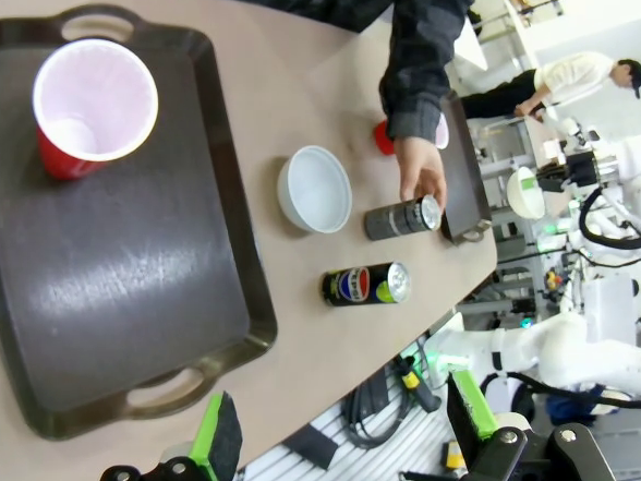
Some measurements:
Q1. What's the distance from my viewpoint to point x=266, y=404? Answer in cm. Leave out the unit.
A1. 43.7

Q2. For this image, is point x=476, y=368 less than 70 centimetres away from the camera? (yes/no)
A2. no

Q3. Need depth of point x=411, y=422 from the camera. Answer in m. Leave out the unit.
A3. 0.887

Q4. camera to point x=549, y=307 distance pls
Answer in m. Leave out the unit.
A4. 2.087

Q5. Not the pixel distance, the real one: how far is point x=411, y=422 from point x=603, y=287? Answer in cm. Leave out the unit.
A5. 193.0

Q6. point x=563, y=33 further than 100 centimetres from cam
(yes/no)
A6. yes

